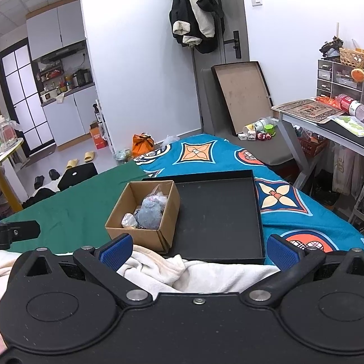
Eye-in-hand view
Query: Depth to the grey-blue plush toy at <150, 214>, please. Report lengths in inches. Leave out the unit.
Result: 20.1
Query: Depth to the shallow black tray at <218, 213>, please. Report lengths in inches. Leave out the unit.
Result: 22.9
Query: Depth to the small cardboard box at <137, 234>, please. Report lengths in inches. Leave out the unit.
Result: 17.6
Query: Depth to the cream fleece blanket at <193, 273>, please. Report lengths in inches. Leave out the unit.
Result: 15.9
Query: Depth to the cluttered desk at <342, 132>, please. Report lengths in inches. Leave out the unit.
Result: 17.3
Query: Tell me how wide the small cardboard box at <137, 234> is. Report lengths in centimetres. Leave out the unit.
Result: 16.9
